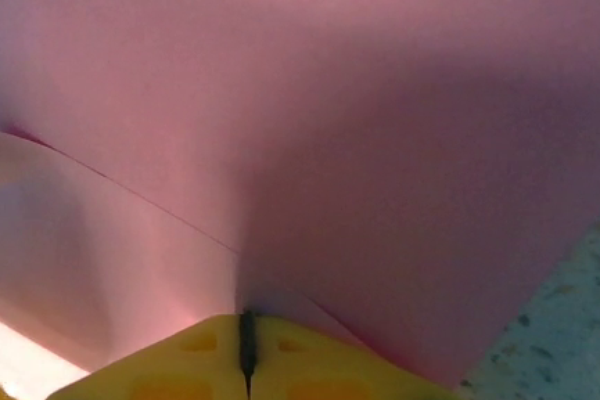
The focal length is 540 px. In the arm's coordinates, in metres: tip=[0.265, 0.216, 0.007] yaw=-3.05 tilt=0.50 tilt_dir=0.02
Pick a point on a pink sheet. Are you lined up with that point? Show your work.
Pink sheet: at (347, 56)
Spot straight below the gripper: (255, 339)
Gap right in the image ~ 0.013 m
Gap up in the image ~ 0.052 m
Image right, in the arm's axes = (cos(yaw), sin(yaw)) = (cos(-3.05), sin(-3.05)) = (-0.996, -0.091)
Image up, in the arm's axes = (-sin(yaw), cos(yaw)) = (0.091, -0.996)
Move = gap right * image right + gap up * image up = 0.013 * (-0.996, -0.091) + 0.052 * (0.091, -0.996) = (-0.008, -0.053) m
Goal = tip + move = (0.265, 0.216) + (-0.008, -0.053) = (0.257, 0.163) m
Distance to move = sqrt((-0.008)**2 + (-0.053)**2) = 0.054 m
Lined up (within 0.02 m)? 0.054 >= 0.02, so no
